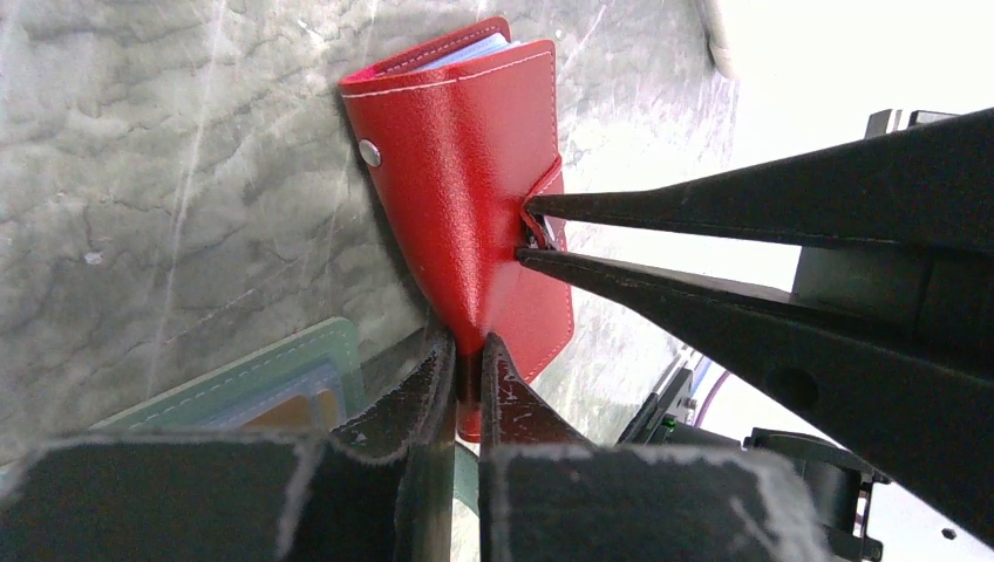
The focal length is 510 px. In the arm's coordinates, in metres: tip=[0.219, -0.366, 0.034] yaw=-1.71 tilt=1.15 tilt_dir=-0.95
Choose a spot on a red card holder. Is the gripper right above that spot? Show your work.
Red card holder: pixel (454, 123)
Spot straight below the gripper: (422, 331)
Error right in the image ≈ -0.022 m (measured parallel to the ground, though from here the point appears right of the landing spot)
Error up in the image ≈ 0.059 m
Image right, in the arm's axes = (cos(yaw), sin(yaw)) = (cos(-1.71), sin(-1.71)) = (-0.139, -0.990)
Image up, in the arm's axes = (-sin(yaw), cos(yaw)) = (0.990, -0.139)
Move = error right × image right + error up × image up = -0.022 × (-0.139, -0.990) + 0.059 × (0.990, -0.139) = (0.061, 0.014) m
Target = tip + move = (0.219, -0.366) + (0.061, 0.014) = (0.280, -0.352) m
Distance to move = √(0.061² + 0.014²) = 0.063 m
Lined up (within 0.02 m)? 0.063 ≥ 0.02, so no
